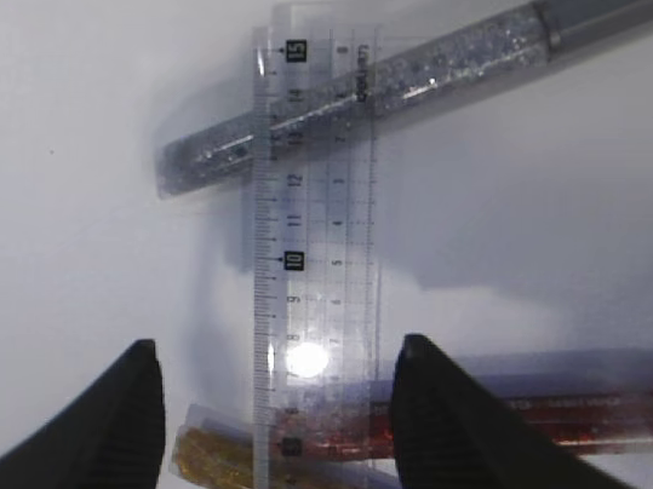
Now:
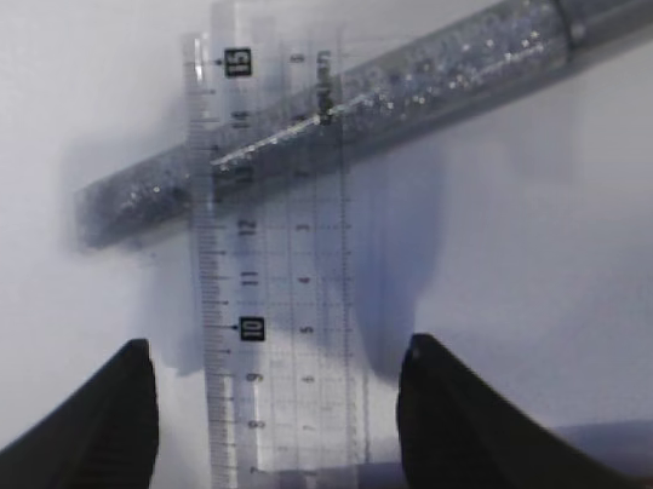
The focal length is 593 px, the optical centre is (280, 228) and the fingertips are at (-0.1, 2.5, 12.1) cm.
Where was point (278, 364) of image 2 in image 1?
[313, 290]
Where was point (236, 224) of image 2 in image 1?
[287, 177]
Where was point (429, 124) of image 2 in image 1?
[441, 104]
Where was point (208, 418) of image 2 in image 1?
[254, 330]
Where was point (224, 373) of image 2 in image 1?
[269, 295]
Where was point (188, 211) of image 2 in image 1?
[249, 166]
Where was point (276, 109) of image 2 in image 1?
[323, 88]
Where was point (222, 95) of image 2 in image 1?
[282, 75]
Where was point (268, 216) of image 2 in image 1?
[312, 171]
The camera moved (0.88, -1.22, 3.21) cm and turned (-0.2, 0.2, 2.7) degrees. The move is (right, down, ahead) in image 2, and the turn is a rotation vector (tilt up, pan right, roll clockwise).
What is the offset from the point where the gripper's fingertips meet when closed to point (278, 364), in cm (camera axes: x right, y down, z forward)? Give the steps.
In image 1: (313, 290)
Lens distortion: small
Without the rotation = (313, 290) rotated by (0.2, -0.2, -2.7) degrees = (314, 286)
Shift in y = 286 - 364 = -78 px
Pixels from centre = 286 - 228 = 58 px
Depth = (focal length × move down - pixels from centre × move ahead) / shift = (593 × (-1.22) - 58 × 3.21) / (-78) = (-723.46 - 186.18) / (-78) = -909.64 / (-78) = 11.7 cm
Right of the camera = (x - centre x) × depth / focal length = (278 - 280) × 11.7 / 593 = 0.0 cm
Down from the camera = (y - centre y) × depth / focal length = (364 - 228) × 11.7 / 593 = 2.7 cm
Offset = (right, down, depth) - fingertips = (0.0, 2.7, 11.7) - (-0.1, 2.5, 12.1) = (0.1, 0.2, -0.4) cm
Would the fingertips close on that exact spot? yes
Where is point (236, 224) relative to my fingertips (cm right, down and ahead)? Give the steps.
In image 1: (287, 177)
Lens distortion: small
Without the rotation = (287, 177) rotated by (0.2, -0.2, -2.7) degrees = (282, 175)
Shift in y = 175 - 224 = -49 px
Pixels from centre = 175 - 228 = -53 px
Depth = (focal length × move down - pixels from centre × move ahead) / shift = (593 × (-1.22) - (-53) × 3.21) / (-49) = (-723.46 - (-170.13)) / (-49) = -553.33 / (-49) = 11.3 cm
Right of the camera = (x - centre x) × depth / focal length = (236 - 280) × 11.3 / 593 = -0.8 cm
Down from the camera = (y - centre y) × depth / focal length = (224 - 228) × 11.3 / 593 = -0.1 cm
Offset = (right, down, depth) - fingertips = (-0.8, -0.1, 11.3) - (-0.1, 2.5, 12.1) = (-0.7, -2.6, -0.8) cm
Would the fingertips close on that exact spot? no
